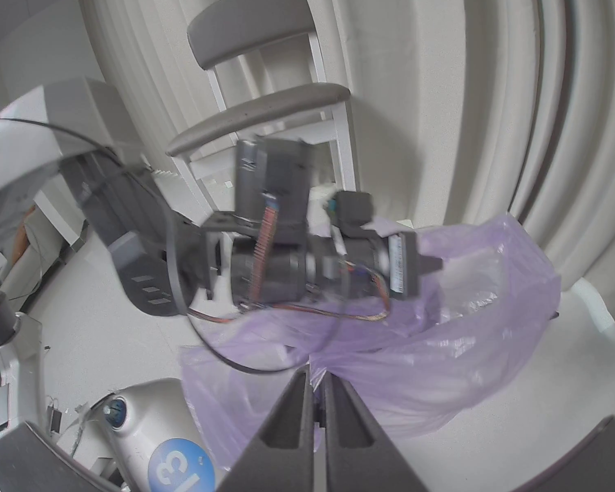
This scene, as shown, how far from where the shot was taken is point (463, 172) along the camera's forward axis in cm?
38.3

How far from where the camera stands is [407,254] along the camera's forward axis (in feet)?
0.480

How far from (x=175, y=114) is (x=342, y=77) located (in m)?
1.083

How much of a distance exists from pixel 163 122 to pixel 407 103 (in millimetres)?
1539

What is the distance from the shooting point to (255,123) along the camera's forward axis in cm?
33.4

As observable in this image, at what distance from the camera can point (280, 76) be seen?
59.5 centimetres

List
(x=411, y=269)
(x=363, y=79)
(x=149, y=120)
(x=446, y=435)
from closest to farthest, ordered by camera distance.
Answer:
(x=411, y=269) → (x=446, y=435) → (x=363, y=79) → (x=149, y=120)

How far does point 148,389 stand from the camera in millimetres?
232

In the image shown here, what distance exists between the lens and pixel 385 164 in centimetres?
51.7

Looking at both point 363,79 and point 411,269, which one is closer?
point 411,269

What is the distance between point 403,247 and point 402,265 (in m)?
0.013

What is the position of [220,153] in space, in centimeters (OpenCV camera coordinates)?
(-16.6, -17.6, 37.3)

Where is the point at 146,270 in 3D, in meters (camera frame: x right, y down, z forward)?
(-0.107, 0.015, 0.121)

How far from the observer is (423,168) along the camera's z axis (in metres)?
0.470

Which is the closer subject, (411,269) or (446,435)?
(411,269)

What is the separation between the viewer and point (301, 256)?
15.4cm

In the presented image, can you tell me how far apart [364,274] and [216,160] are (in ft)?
1.209

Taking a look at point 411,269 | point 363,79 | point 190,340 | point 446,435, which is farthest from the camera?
point 190,340

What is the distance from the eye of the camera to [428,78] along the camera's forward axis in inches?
12.96

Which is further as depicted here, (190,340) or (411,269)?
(190,340)

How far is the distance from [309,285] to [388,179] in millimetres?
495

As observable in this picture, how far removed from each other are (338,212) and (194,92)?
1.054 metres

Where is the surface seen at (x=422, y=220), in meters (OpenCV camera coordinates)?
(0.319, -0.073, 0.543)
